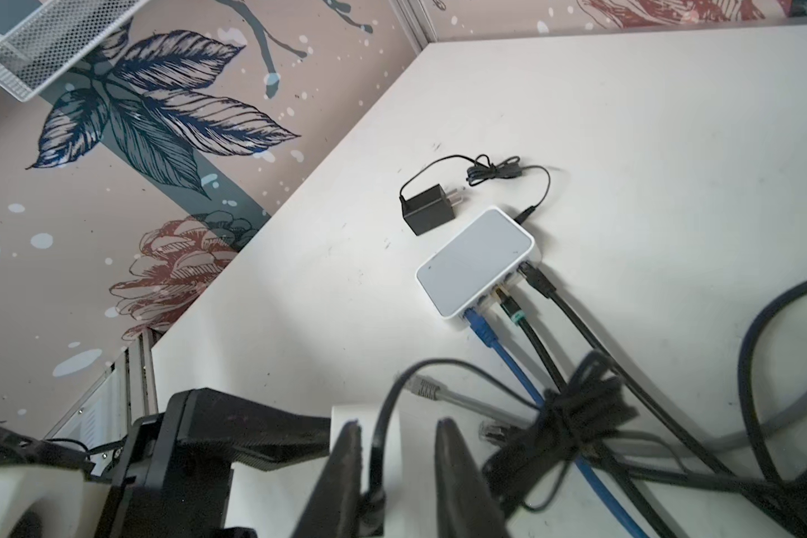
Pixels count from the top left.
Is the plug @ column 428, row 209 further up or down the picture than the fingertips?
up
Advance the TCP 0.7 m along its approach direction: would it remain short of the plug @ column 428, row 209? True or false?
false
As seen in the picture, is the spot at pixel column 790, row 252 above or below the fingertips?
above
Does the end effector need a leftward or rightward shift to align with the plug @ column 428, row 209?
right
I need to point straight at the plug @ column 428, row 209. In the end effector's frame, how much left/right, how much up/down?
right 0.036 m, down 0.086 m
